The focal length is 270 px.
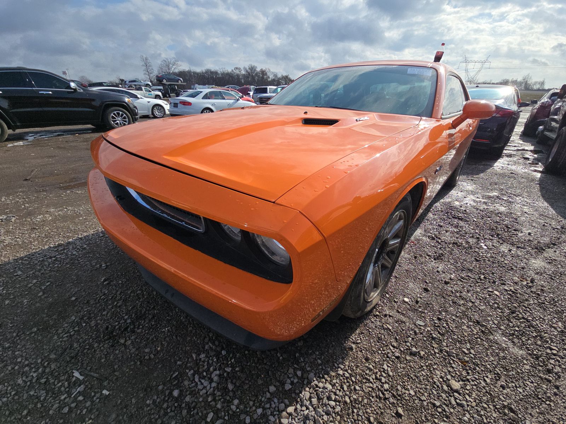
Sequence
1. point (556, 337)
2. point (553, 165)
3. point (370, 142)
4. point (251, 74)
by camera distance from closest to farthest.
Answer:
point (370, 142) → point (556, 337) → point (553, 165) → point (251, 74)

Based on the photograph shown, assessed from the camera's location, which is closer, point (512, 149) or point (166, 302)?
point (166, 302)

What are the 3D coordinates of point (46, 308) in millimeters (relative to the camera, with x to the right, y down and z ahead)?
(-1467, 599, 1701)

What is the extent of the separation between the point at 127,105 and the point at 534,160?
33.0 ft

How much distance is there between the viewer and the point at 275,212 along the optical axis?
875 mm

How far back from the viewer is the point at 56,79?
687 centimetres

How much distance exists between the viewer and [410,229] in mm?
2869

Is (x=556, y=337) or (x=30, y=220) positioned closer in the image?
(x=556, y=337)

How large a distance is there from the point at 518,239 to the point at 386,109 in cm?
191

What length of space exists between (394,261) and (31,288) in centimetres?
249

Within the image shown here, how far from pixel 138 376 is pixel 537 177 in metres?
6.00

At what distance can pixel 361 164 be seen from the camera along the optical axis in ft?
3.78

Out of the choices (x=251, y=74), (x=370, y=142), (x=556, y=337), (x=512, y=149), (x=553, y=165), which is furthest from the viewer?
(x=251, y=74)

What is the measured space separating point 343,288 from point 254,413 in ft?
2.24

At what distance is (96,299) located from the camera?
178 centimetres

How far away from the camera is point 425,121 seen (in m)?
1.93

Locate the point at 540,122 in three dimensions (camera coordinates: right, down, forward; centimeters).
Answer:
(740, -259, 789)

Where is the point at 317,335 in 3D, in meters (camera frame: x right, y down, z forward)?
(0.20, 0.71, 1.59)

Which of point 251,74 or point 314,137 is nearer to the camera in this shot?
point 314,137

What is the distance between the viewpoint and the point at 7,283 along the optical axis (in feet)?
6.23

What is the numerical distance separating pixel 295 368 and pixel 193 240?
84 centimetres

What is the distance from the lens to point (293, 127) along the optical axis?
5.39ft

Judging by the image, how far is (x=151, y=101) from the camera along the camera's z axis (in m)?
11.4
